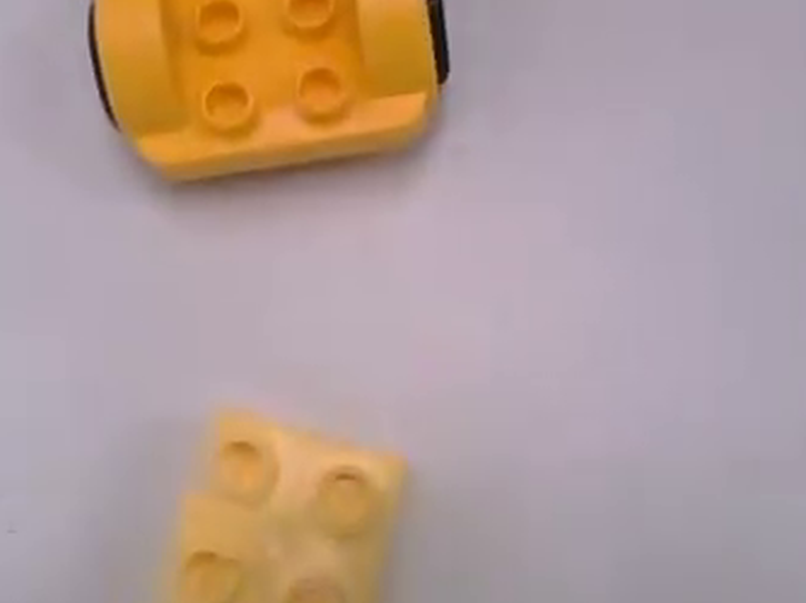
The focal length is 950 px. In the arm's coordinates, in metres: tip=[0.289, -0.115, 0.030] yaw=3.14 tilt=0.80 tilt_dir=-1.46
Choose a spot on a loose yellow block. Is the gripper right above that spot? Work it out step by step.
Loose yellow block: pixel (266, 594)
Going straight down, the gripper lands at: (444, 531)
Offset right in the picture ≈ -0.025 m
Offset up in the picture ≈ -0.009 m
Picture right, in the arm's axes = (cos(yaw), sin(yaw)) = (cos(3.14), sin(3.14)) = (-1.000, 0.002)
Picture up, in the arm's axes = (-sin(yaw), cos(yaw)) = (-0.002, -1.000)
Move = offset right × picture right + offset up × picture up = -0.025 × (-1.000, 0.002) + (-0.009) × (-0.002, -1.000) = (0.025, 0.009) m
New position = tip + move = (0.289, -0.115) + (0.025, 0.009) = (0.314, -0.106) m
Distance to move = √(0.025² + 0.009²) = 0.027 m
Lined up (within 0.02 m)? 0.027 ≥ 0.02, so no
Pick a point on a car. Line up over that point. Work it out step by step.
Car: pixel (389, 1)
Going straight down, the gripper lands at: (444, 531)
Offset right in the picture ≈ -0.005 m
Offset up in the picture ≈ 0.082 m
Picture right, in the arm's axes = (cos(yaw), sin(yaw)) = (cos(3.14), sin(3.14)) = (-1.000, 0.002)
Picture up, in the arm's axes = (-sin(yaw), cos(yaw)) = (-0.002, -1.000)
Move = offset right × picture right + offset up × picture up = -0.005 × (-1.000, 0.002) + 0.082 × (-0.002, -1.000) = (0.005, -0.082) m
New position = tip + move = (0.289, -0.115) + (0.005, -0.082) = (0.294, -0.197) m
Distance to move = √(0.005² + (-0.082)²) = 0.082 m
Lined up before moving (within 0.02 m)? 0.082 ≥ 0.02, so no
